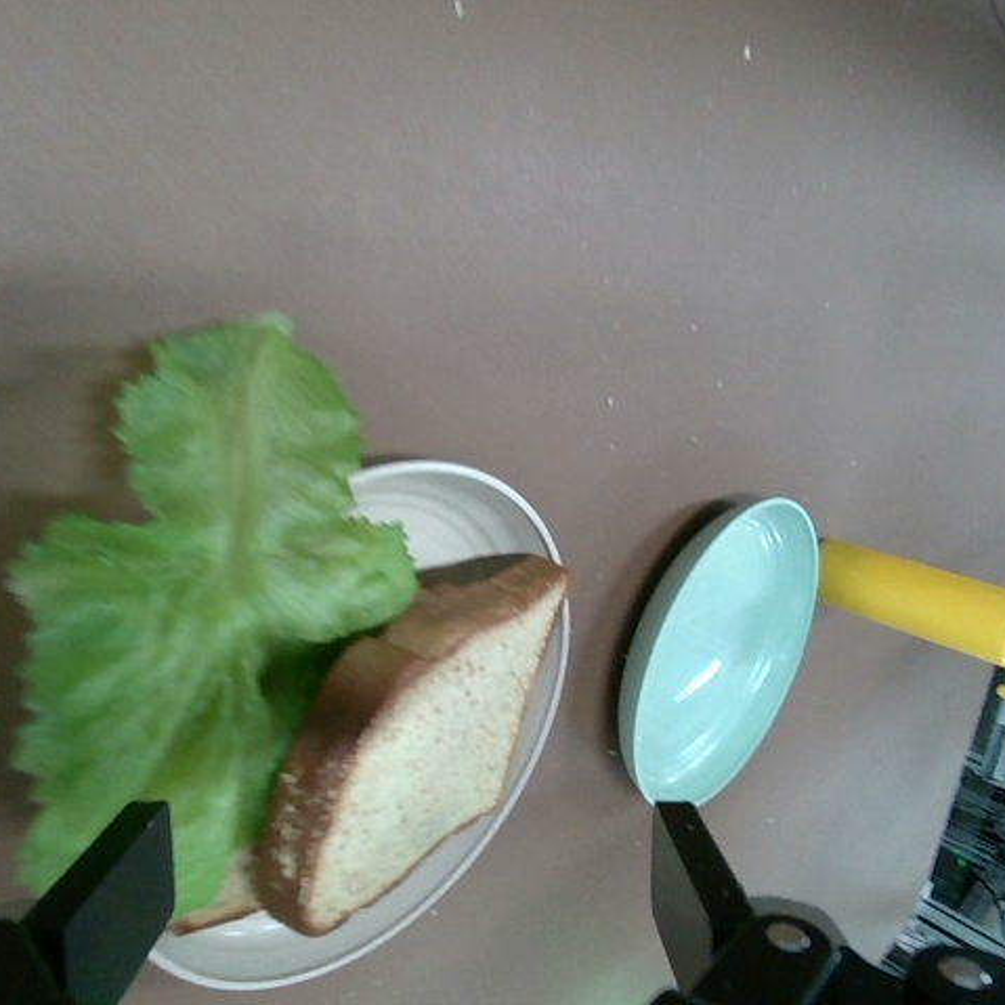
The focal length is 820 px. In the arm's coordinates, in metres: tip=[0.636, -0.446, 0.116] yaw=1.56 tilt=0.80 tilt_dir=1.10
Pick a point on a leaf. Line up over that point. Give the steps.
Leaf: pixel (206, 607)
Going straight down, the gripper lands at: (237, 669)
Error right in the picture ~ -0.003 m
Error up in the picture ~ 0.018 m
Picture right, in the arm's axes = (cos(yaw), sin(yaw)) = (cos(1.56), sin(1.56)) = (0.011, 1.000)
Picture up, in the arm's axes = (-sin(yaw), cos(yaw)) = (-1.000, 0.011)
Move = error right * picture right + error up * picture up = -0.003 * (0.011, 1.000) + 0.018 * (-1.000, 0.011) = (-0.018, -0.003) m
Target = tip + move = (0.636, -0.446) + (-0.018, -0.003) = (0.618, -0.449) m
Length of the move = sqrt((-0.018)**2 + (-0.003)**2) = 0.018 m
Lined up already (within 0.02 m)? 0.018 < 0.02, so yes
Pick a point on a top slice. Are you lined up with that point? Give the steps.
Top slice: pixel (416, 756)
Going straight down, the gripper lands at: (237, 669)
Error right in the picture ~ 0.043 m
Error up in the picture ~ -0.043 m
Picture right, in the arm's axes = (cos(yaw), sin(yaw)) = (cos(1.56), sin(1.56)) = (0.011, 1.000)
Picture up, in the arm's axes = (-sin(yaw), cos(yaw)) = (-1.000, 0.011)
Move = error right * picture right + error up * picture up = 0.043 * (0.011, 1.000) + (-0.043) * (-1.000, 0.011) = (0.043, 0.043) m
Target = tip + move = (0.636, -0.446) + (0.043, 0.043) = (0.679, -0.403) m
Length of the move = sqrt(0.043**2 + 0.043**2) = 0.061 m
Lined up (within 0.02 m)? 0.061 >= 0.02, so no
